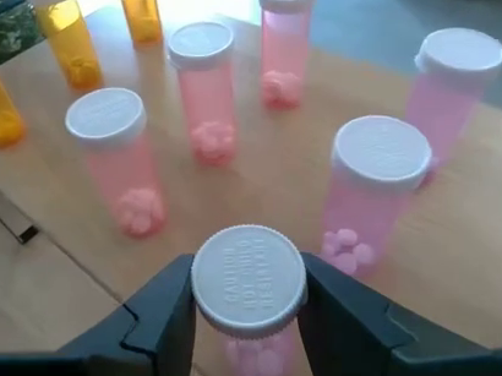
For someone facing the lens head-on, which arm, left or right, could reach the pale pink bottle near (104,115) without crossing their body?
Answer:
right
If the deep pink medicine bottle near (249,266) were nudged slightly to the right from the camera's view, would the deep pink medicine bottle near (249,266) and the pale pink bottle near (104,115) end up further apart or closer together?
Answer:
further apart
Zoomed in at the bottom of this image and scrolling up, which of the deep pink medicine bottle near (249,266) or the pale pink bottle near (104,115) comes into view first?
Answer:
the deep pink medicine bottle
